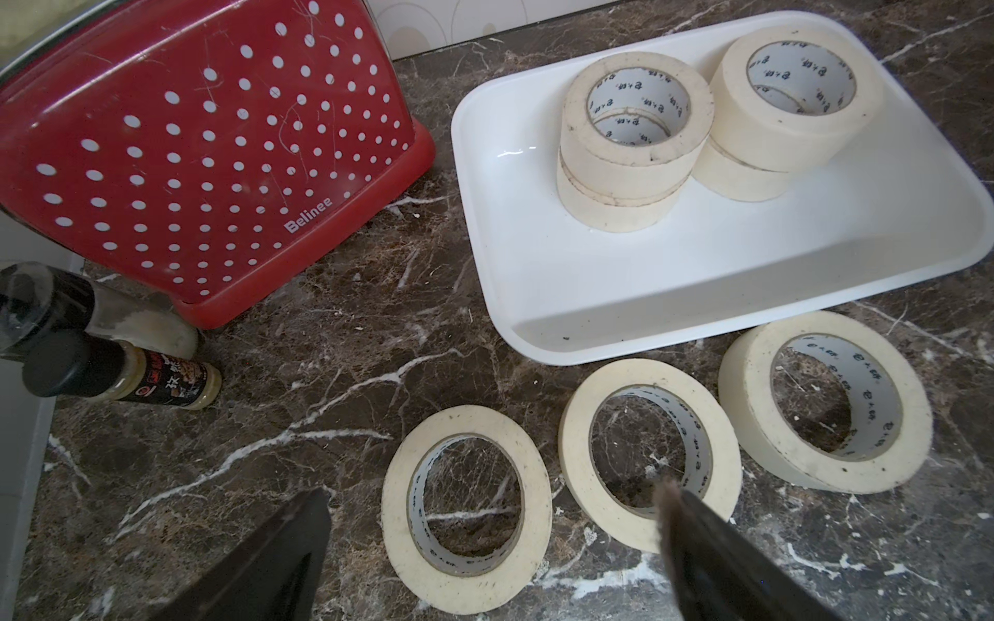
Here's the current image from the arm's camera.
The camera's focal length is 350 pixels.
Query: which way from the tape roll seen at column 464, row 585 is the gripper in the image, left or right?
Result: right
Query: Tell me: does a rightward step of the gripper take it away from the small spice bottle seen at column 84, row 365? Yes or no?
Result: Yes
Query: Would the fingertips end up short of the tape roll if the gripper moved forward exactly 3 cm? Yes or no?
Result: Yes
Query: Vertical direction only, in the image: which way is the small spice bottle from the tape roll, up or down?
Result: up
